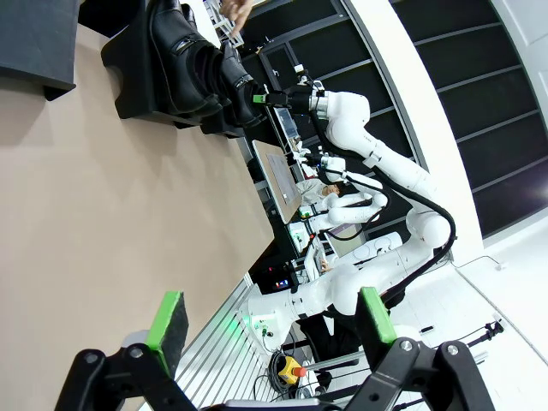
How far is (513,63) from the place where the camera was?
3.525 m

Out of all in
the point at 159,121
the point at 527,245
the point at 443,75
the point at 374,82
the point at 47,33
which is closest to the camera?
the point at 47,33

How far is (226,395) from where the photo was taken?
0.700m

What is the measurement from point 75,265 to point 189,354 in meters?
0.437

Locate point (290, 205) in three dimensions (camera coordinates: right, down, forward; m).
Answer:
(0.139, -0.043, 2.471)

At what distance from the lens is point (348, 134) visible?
2.625ft

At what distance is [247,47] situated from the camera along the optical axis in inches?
193.79

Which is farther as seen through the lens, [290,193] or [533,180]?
[533,180]

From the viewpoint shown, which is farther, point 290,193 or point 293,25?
point 293,25

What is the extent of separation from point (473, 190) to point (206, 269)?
4.642 m

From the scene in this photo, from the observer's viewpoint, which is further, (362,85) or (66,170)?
(362,85)

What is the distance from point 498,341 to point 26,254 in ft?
10.907

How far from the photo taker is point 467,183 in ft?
12.974

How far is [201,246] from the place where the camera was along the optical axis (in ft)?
2.019

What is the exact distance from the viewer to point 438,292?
12.287ft

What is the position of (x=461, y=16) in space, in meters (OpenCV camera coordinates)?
(3.087, -3.170, 3.682)

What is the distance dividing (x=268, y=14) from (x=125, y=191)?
551.6 centimetres

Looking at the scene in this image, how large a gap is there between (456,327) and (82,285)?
365.2 centimetres

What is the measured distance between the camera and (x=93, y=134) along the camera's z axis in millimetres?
401

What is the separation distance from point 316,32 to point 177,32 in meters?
4.964

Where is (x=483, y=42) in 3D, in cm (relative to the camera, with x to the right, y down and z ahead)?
(337.6, -270.1, 363.2)

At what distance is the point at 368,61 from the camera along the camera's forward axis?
172.17 inches

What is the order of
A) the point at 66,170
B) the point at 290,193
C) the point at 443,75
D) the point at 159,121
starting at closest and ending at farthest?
the point at 66,170
the point at 159,121
the point at 290,193
the point at 443,75
